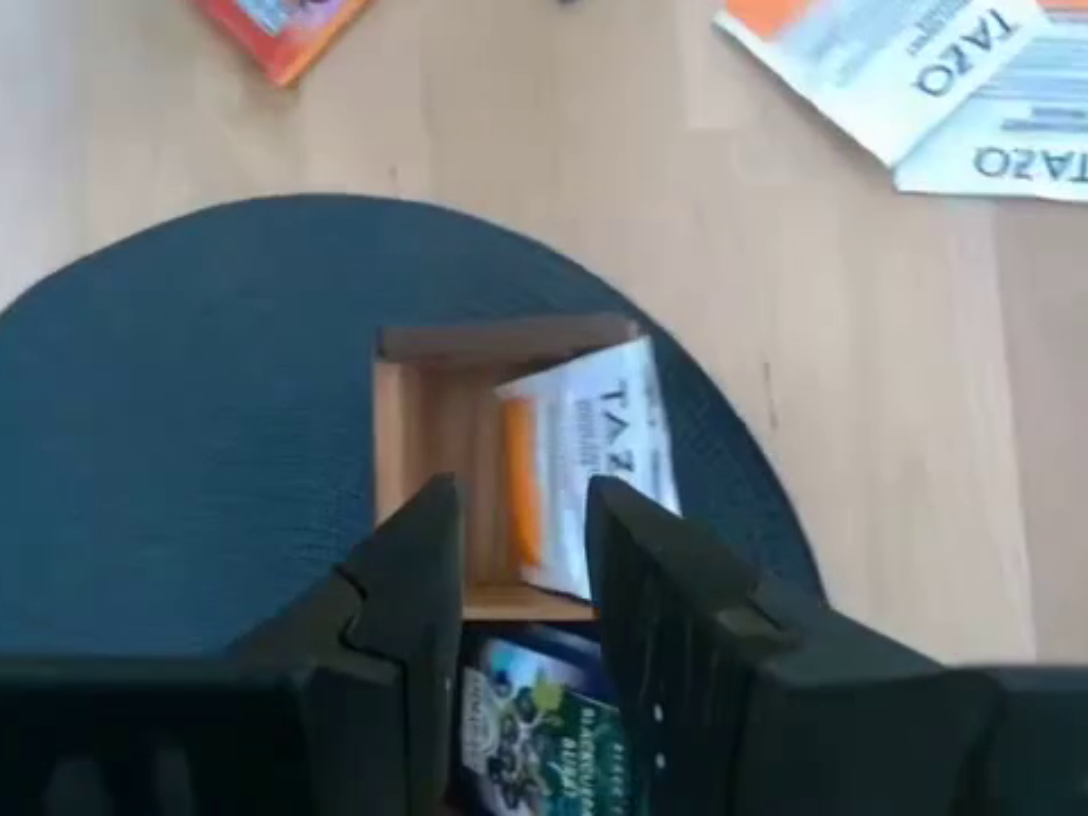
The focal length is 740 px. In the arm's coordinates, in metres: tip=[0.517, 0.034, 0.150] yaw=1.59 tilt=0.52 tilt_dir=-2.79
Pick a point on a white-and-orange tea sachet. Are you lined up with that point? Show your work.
White-and-orange tea sachet: pixel (592, 443)
Where the gripper would land: (562, 517)
Gap right in the picture: about 0.011 m
Gap up in the picture: about 0.021 m
Picture right, in the arm's axes = (cos(yaw), sin(yaw)) = (cos(1.59), sin(1.59)) = (-0.019, 1.000)
Picture up, in the arm's axes = (-sin(yaw), cos(yaw)) = (-1.000, -0.019)
Move = gap right * picture right + gap up * picture up = 0.011 * (-0.019, 1.000) + 0.021 * (-1.000, -0.019) = (-0.021, 0.011) m
Goal = tip + move = (0.517, 0.034) + (-0.021, 0.011) = (0.496, 0.045) m
Length of the move = sqrt((-0.021)^2 + 0.011^2) = 0.024 m
Lined up (within 0.02 m)? 0.024 >= 0.02, so no
